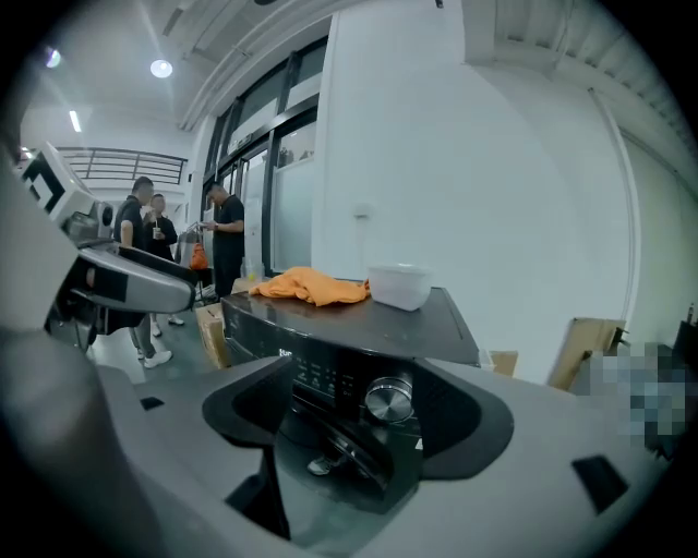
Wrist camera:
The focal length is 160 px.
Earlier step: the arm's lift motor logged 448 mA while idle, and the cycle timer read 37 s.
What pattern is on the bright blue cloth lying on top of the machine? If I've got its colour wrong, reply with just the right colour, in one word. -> Orange
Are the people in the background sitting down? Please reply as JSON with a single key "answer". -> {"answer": "no"}
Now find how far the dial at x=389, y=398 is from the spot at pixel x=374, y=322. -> 0.138 m
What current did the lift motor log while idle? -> It logged 448 mA.
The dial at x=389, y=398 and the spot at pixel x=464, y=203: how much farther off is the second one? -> 0.529 m
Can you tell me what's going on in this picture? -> A fisheye view shows a dark appliance with a control panel and items on top, in a white-walled room where a few people in dark shirts stand in the background.
